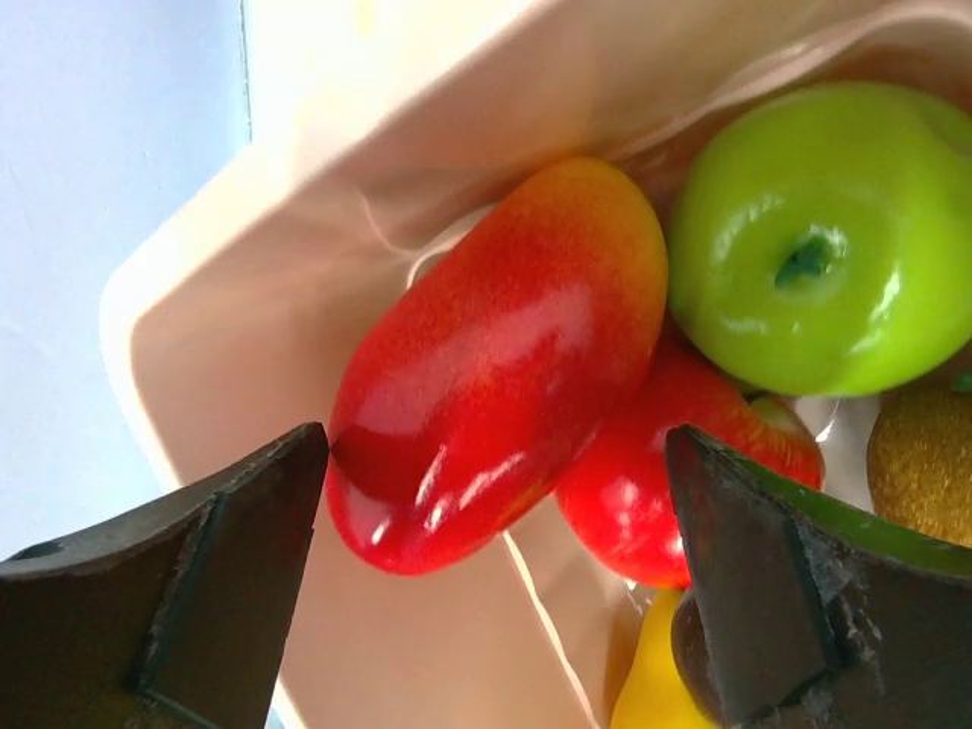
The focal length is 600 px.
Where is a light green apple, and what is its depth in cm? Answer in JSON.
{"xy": [822, 231], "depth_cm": 12.0}
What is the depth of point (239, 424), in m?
0.17
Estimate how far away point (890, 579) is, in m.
0.07
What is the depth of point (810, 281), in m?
0.12
